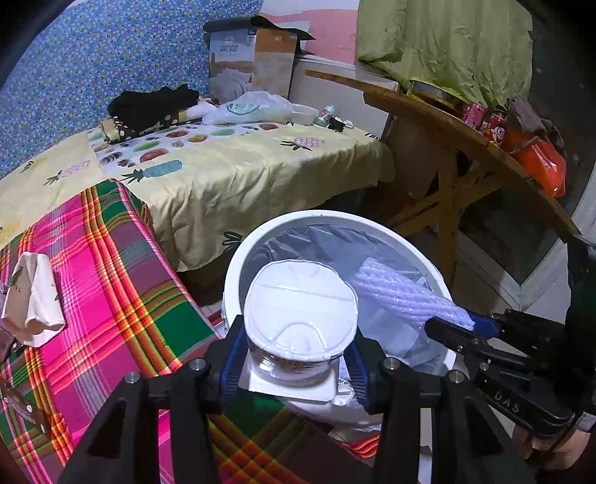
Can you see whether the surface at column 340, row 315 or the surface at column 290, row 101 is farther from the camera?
the surface at column 290, row 101
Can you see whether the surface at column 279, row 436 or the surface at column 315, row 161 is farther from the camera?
the surface at column 315, row 161
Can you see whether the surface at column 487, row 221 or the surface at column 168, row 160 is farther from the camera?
the surface at column 487, row 221
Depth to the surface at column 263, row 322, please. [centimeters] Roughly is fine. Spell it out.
eight centimetres
